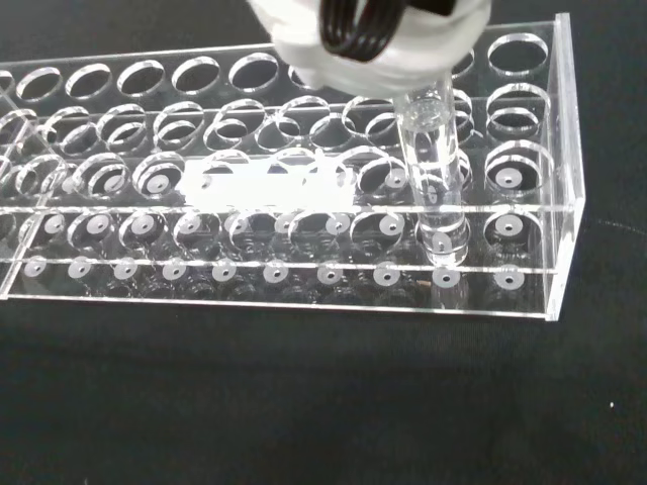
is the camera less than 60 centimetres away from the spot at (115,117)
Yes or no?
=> yes
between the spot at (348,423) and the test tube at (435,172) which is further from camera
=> the spot at (348,423)
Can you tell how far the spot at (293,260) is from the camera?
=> 25.2 centimetres
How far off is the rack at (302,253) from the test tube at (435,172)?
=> 7.7 centimetres
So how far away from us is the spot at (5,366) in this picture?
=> 26.6 centimetres
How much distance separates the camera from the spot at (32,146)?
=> 26.3 centimetres
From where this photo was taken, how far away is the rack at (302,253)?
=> 25.1 centimetres
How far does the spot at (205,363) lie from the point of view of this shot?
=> 24.8 centimetres
